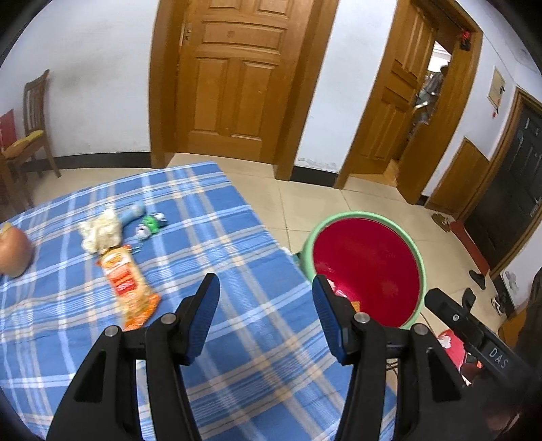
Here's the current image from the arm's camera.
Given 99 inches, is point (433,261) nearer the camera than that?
Yes
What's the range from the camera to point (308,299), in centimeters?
22.6 centimeters.
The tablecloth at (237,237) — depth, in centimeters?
It's roughly 27.2 centimeters from the lens.
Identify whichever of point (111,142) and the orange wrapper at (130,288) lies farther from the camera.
point (111,142)
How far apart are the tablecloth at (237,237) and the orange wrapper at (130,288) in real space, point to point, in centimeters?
Straight line: 15.0 centimeters.
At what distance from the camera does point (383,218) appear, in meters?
0.373 meters, roughly.
